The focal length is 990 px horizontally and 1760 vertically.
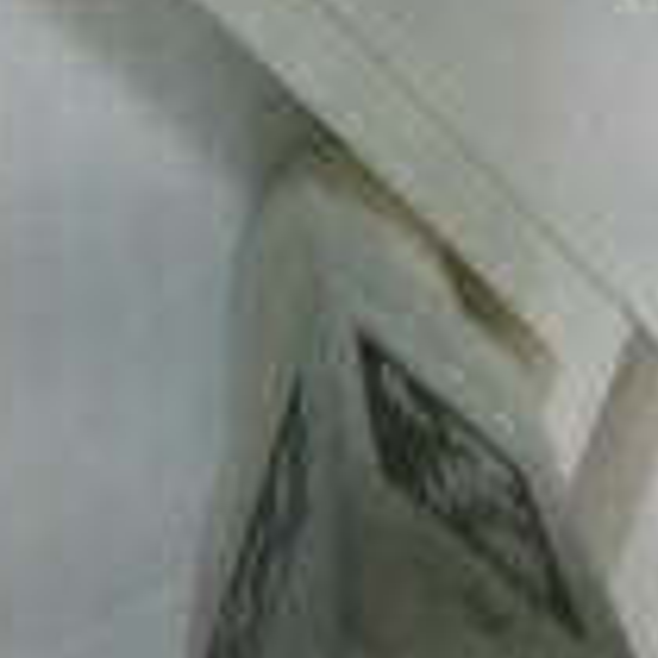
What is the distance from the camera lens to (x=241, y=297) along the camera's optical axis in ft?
0.456

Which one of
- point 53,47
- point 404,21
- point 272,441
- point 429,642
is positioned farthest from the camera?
point 53,47

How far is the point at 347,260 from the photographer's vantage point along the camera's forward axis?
110 millimetres

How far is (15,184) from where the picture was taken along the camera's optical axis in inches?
5.51

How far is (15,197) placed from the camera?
0.460 feet

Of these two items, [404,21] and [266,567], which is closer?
[266,567]

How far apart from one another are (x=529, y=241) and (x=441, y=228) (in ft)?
0.036

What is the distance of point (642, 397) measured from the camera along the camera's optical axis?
130 millimetres

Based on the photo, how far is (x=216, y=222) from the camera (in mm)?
143

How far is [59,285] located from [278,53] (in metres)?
0.047

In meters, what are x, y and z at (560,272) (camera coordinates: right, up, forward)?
(0.029, 0.004, 0.122)

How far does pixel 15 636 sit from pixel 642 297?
0.315ft

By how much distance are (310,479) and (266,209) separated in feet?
0.196

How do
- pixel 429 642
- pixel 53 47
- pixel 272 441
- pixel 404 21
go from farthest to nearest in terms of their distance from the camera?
1. pixel 53 47
2. pixel 404 21
3. pixel 272 441
4. pixel 429 642

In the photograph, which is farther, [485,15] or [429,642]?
[485,15]

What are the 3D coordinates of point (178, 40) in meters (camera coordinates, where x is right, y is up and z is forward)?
(-0.021, 0.023, 0.138)

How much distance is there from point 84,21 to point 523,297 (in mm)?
64

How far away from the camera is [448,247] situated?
0.411 ft

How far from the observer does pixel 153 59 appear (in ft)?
0.452

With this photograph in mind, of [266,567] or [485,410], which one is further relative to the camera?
[485,410]

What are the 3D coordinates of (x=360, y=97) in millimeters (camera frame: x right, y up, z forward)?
(4, 15, 116)

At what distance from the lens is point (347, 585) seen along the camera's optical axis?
66mm
